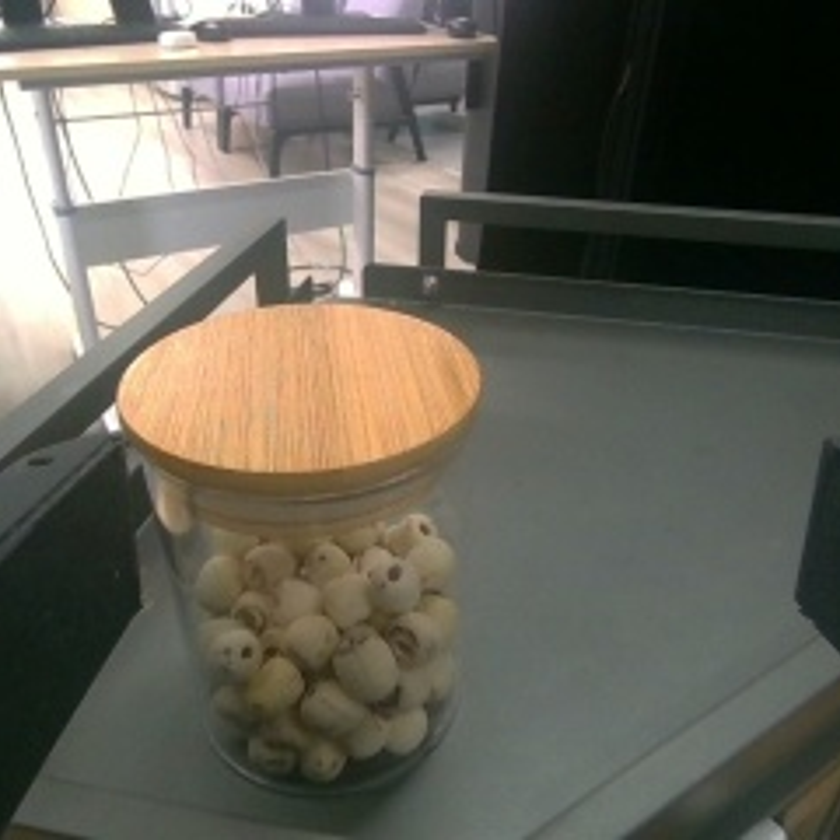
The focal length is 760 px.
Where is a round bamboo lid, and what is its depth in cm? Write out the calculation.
Pixel: (295, 400)
Edges: (117, 400), (477, 400)
Size in pixels = 477 - 117 = 360 px
Physical size ≈ 6.3 cm
Depth = focal length × physical size / size in pixels = 760 × 6.3 / 360 = 13.3 cm
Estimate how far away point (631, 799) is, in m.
0.139
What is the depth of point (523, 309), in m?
0.380
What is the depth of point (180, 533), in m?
0.134
